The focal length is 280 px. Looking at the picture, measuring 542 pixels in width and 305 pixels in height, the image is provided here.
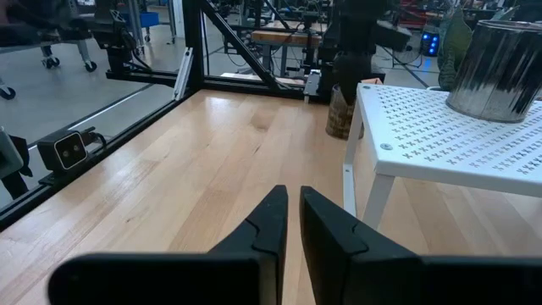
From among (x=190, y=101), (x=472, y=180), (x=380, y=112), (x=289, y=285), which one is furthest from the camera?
(x=190, y=101)

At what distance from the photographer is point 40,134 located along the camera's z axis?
2.057 meters

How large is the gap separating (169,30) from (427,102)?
4.877 meters

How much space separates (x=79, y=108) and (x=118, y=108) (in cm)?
33.8

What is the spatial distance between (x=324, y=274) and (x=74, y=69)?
14.692 ft

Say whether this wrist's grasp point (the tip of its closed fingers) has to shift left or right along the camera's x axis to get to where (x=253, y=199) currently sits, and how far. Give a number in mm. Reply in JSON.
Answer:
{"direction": "left", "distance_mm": 32}

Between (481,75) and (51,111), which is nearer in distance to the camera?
(481,75)

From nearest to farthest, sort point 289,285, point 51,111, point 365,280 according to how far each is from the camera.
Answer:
1. point 365,280
2. point 289,285
3. point 51,111

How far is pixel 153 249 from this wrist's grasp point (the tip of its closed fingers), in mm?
241

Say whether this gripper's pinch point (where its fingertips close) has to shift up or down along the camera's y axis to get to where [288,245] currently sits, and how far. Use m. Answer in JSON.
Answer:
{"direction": "down", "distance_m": 0.085}

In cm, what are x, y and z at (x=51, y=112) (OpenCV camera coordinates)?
(-192.8, -34.5, 240.4)

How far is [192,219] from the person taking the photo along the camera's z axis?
0.331m

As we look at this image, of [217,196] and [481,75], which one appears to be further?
[217,196]

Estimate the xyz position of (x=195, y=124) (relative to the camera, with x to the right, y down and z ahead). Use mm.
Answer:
(-152, -54, 559)

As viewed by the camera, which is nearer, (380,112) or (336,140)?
(380,112)

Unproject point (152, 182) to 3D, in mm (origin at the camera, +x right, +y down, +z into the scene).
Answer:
(-167, 44, 391)

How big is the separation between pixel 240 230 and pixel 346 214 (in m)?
0.031

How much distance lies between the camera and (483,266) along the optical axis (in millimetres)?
35

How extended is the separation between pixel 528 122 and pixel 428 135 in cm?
13.3

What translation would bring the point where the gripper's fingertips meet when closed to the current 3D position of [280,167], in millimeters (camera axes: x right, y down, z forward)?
(7, 7, 330)

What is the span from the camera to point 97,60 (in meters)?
3.535

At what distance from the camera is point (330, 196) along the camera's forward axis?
1.250 feet

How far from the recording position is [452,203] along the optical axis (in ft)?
1.243

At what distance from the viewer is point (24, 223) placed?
313mm

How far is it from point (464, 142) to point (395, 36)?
0.276 m

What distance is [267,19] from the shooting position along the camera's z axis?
2092 mm

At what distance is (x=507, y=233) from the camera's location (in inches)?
13.11
